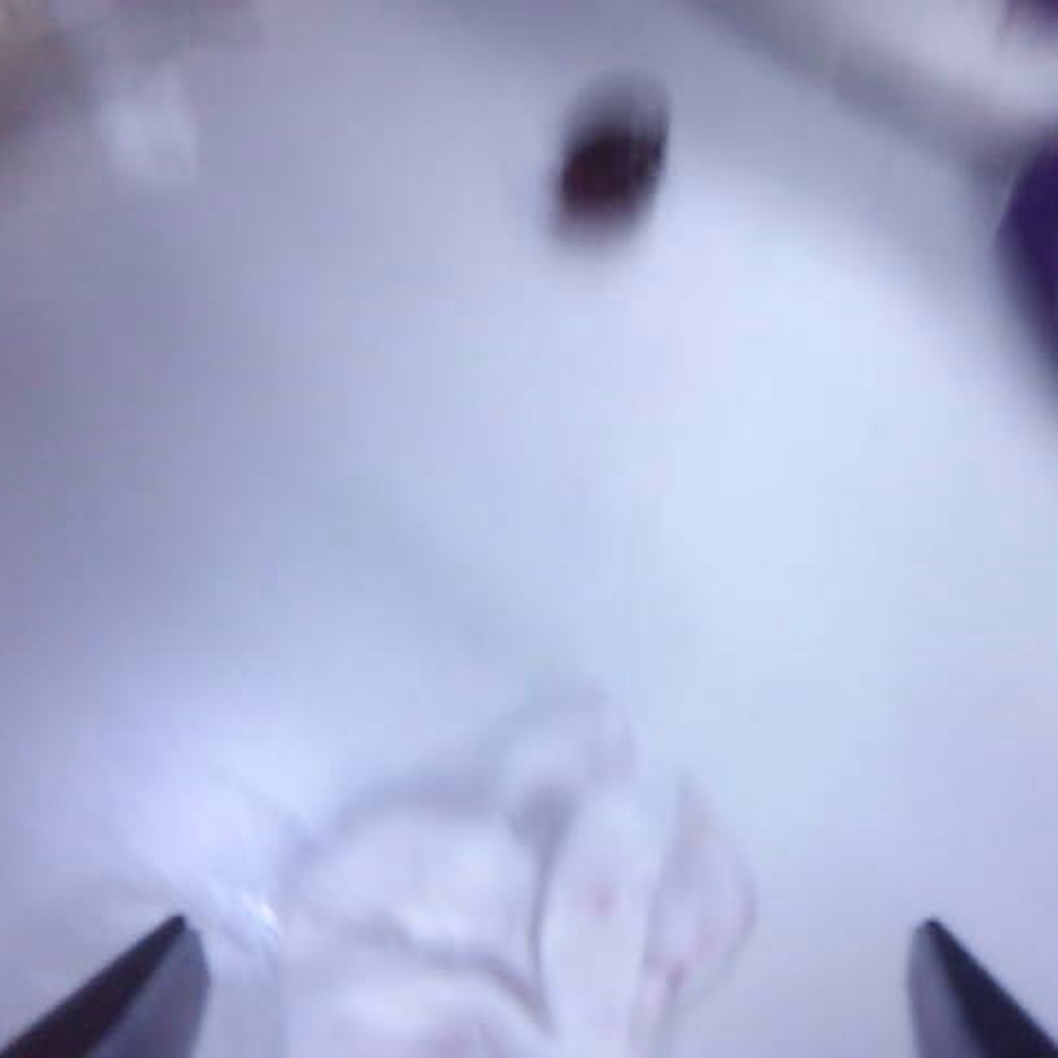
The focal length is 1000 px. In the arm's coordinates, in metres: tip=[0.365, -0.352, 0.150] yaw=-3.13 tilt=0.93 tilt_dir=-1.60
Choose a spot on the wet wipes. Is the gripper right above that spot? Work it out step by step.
Wet wipes: at (523, 904)
Going straight down, the gripper lands at: (566, 959)
Error right in the image ≈ -0.009 m
Error up in the image ≈ 0.010 m
Image right, in the arm's axes = (cos(yaw), sin(yaw)) = (cos(-3.13), sin(-3.13)) = (-1.000, -0.012)
Image up, in the arm's axes = (-sin(yaw), cos(yaw)) = (0.012, -1.000)
Move = error right × image right + error up × image up = -0.009 × (-1.000, -0.012) + 0.010 × (0.012, -1.000) = (0.009, -0.010) m
Target = tip + move = (0.365, -0.352) + (0.009, -0.010) = (0.374, -0.362) m
Length of the move = √(0.009² + (-0.010)²) = 0.013 m
Lined up (within 0.02 m)? 0.013 < 0.02, so yes
